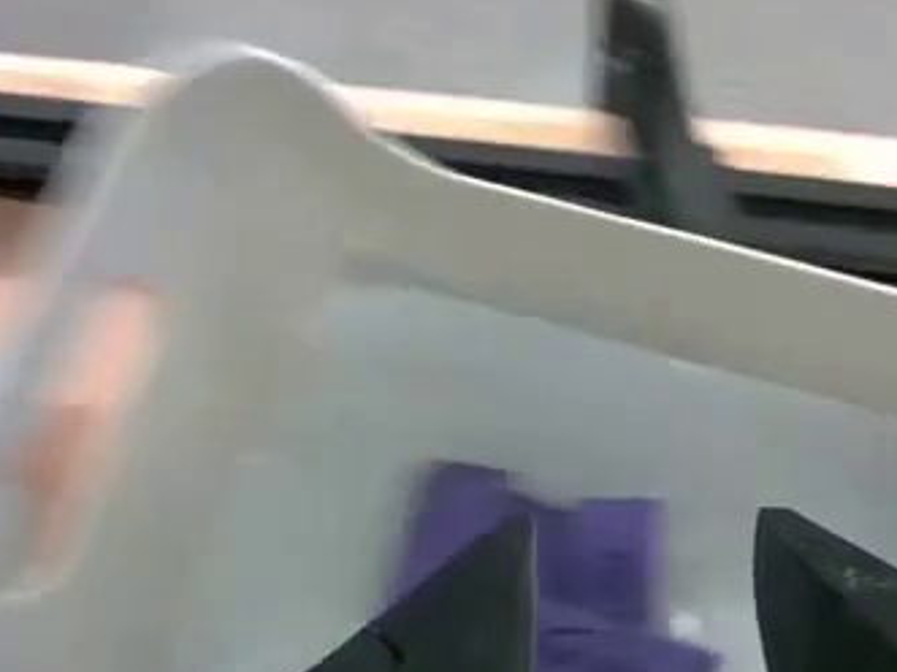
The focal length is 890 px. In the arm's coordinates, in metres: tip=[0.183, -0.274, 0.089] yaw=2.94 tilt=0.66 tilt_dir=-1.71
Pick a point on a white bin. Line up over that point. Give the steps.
White bin: at (803, 280)
Spot straight below the gripper: (647, 608)
Gap right in the picture: about 0.028 m
Gap up in the picture: about 0.056 m
Picture right, in the arm's axes = (cos(yaw), sin(yaw)) = (cos(2.94), sin(2.94)) = (-0.980, 0.200)
Picture up, in the arm's axes = (-sin(yaw), cos(yaw)) = (-0.200, -0.980)
Move = gap right * picture right + gap up * picture up = 0.028 * (-0.980, 0.200) + 0.056 * (-0.200, -0.980) = (-0.039, -0.049) m
Target = tip + move = (0.183, -0.274) + (-0.039, -0.049) = (0.144, -0.323) m
Distance to move = sqrt((-0.039)^2 + (-0.049)^2) = 0.063 m
Lined up to begin with (within 0.02 m)? 0.063 >= 0.02, so no
